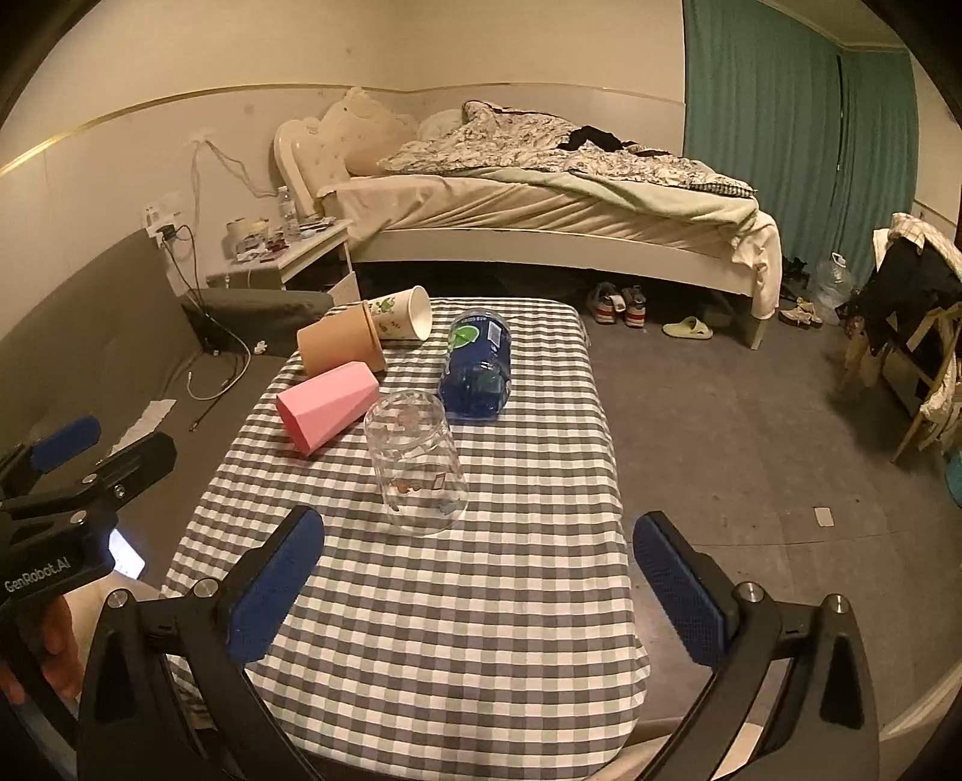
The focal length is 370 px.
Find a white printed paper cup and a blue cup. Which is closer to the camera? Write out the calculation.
White printed paper cup: pixel (400, 313), depth ≈ 43.0 cm
Blue cup: pixel (477, 373), depth ≈ 33.5 cm
Compare the depths: 33.5 < 43.0
Closer to the camera: blue cup
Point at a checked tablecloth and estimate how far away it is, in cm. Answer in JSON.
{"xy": [481, 571], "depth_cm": 25.0}
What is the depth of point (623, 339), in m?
1.393
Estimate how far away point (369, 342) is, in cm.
37.3
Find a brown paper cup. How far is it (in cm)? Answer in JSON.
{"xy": [340, 346], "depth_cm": 36.9}
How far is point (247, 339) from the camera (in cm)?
85.7
